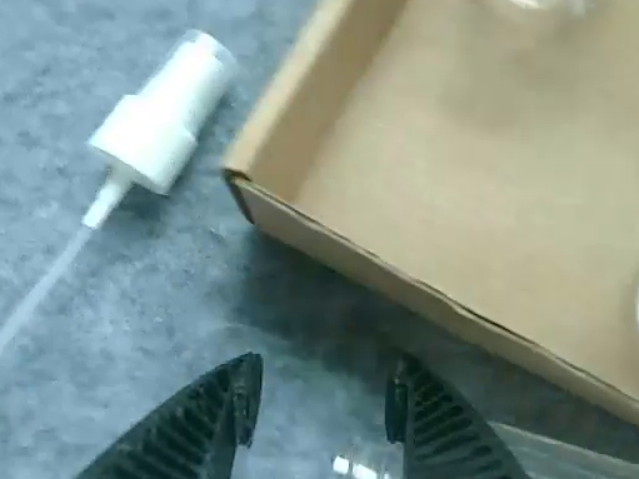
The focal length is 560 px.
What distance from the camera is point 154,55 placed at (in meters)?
0.169

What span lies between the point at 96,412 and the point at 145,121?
7.6cm

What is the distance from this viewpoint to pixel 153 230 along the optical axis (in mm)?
156

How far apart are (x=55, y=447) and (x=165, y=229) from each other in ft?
0.207

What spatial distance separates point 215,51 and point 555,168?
0.314 feet

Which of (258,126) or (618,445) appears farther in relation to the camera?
(618,445)

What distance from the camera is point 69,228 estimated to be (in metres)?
0.157

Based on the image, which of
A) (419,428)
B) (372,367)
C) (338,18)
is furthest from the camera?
(372,367)

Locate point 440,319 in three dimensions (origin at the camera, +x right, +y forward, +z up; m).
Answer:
(0.029, 0.133, -0.019)

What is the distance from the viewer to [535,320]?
144 millimetres

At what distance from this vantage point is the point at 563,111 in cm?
15.7

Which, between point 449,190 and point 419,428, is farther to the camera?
point 449,190

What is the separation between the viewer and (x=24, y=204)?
15.9cm

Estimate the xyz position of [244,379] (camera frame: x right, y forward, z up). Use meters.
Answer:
(-0.015, 0.110, -0.028)

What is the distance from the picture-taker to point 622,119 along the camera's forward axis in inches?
6.12

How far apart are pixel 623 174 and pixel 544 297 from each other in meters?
0.040

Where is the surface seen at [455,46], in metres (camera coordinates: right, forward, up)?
(0.038, 0.162, 0.054)

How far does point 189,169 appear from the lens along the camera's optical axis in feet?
0.523

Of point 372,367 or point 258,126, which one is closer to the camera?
point 258,126

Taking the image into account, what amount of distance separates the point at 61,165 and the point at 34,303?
0.040 m

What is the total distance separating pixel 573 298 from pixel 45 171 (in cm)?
14.8

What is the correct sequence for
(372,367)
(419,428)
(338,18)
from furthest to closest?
(372,367) → (338,18) → (419,428)

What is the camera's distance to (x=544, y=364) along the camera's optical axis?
0.120 m
